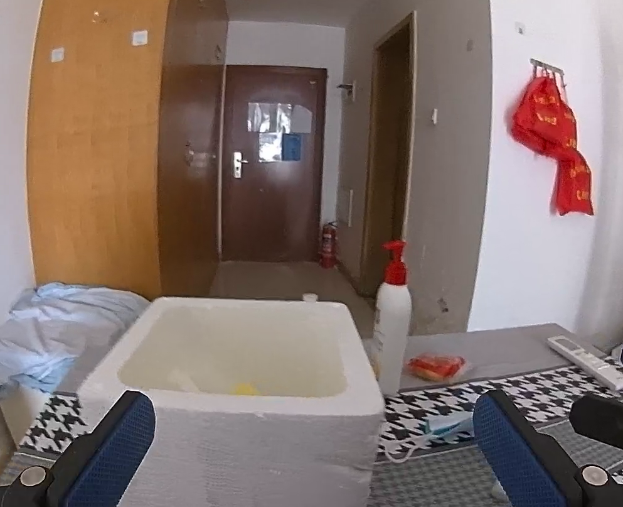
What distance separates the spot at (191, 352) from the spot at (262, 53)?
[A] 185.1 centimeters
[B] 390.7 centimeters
[B] 390.7 centimeters
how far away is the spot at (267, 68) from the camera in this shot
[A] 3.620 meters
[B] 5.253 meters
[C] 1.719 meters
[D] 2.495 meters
[A] 3.620 meters
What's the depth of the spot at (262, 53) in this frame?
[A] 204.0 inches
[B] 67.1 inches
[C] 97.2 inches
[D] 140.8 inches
[D] 140.8 inches
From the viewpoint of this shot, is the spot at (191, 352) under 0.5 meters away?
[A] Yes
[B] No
[A] Yes
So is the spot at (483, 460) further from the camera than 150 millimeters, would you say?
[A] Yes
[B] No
[A] Yes
